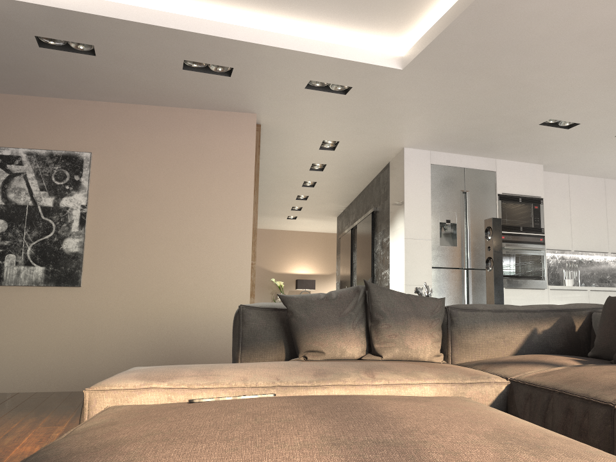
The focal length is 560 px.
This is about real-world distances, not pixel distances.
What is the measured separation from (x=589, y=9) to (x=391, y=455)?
340 cm

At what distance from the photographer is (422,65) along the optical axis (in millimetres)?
4190

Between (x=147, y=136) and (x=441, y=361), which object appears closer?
(x=441, y=361)

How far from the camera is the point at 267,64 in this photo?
4.32m

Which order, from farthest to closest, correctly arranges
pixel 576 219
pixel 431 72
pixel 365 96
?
pixel 576 219 > pixel 365 96 > pixel 431 72

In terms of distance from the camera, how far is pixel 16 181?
5.06 meters

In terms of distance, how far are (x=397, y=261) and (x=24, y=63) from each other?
13.0ft

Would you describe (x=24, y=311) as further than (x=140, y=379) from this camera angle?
Yes

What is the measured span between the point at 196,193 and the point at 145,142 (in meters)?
0.63

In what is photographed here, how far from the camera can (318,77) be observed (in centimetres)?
450

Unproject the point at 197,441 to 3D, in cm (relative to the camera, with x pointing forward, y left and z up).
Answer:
(92, 17, -33)

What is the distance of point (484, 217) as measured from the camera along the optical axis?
640 centimetres

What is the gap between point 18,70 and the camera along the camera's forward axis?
4.67 meters

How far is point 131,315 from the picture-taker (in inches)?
198

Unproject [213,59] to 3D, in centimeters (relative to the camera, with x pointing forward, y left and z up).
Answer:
(429, 69, 127)

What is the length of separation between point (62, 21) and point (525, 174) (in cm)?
510

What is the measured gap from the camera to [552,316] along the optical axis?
9.64ft

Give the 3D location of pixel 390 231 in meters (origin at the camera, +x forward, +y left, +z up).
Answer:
(6.72, -0.99, -0.01)

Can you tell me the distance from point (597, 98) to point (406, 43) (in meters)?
1.81

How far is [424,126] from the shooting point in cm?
553

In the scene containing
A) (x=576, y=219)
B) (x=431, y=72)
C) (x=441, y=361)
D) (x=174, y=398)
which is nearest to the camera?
(x=174, y=398)

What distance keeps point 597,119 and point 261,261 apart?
841cm
